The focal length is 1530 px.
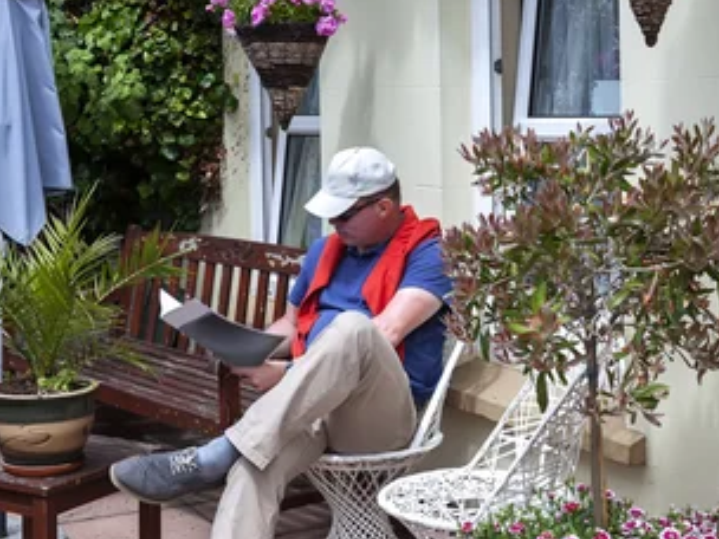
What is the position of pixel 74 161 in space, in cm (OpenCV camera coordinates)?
(-130, -49, 696)

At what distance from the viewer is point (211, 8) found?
19.6ft

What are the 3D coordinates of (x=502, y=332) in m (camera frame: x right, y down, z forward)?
(0.31, 0.14, 3.34)

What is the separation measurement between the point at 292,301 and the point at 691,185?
2.19m

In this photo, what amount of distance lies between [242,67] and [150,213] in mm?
865

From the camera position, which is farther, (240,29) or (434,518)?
(240,29)

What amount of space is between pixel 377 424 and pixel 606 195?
1.45 metres

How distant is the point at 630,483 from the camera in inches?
170

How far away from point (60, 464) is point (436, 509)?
1.06 m

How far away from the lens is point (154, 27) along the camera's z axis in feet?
22.5

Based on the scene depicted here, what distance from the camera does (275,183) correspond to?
683cm

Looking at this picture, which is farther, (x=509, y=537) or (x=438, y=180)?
(x=438, y=180)

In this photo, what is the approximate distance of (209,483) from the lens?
4.19m

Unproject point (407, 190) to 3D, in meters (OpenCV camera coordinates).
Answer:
(0.18, -0.29, 5.57)

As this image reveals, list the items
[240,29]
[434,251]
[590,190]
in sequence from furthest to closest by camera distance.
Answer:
[240,29] → [434,251] → [590,190]

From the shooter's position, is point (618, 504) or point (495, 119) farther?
point (495, 119)

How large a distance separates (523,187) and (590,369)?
46cm

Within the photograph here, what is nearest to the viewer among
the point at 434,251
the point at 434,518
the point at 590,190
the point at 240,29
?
the point at 590,190

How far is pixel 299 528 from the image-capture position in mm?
5642

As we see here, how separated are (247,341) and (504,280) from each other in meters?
1.35

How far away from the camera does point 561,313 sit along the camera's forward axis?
10.9 ft

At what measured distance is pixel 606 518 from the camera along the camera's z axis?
360cm

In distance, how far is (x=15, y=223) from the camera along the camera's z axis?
5.33 m
